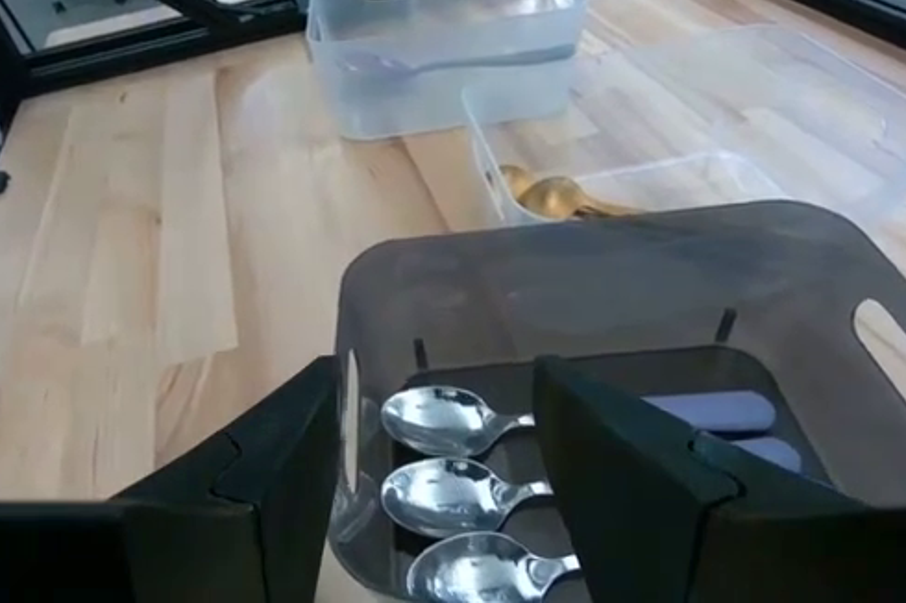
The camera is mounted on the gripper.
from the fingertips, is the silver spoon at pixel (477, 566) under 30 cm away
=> yes
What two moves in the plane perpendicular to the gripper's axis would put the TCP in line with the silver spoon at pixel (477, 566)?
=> right by 2.1 cm, down by 11.9 cm
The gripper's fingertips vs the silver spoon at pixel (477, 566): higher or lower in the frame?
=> higher
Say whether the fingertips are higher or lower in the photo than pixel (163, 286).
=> lower
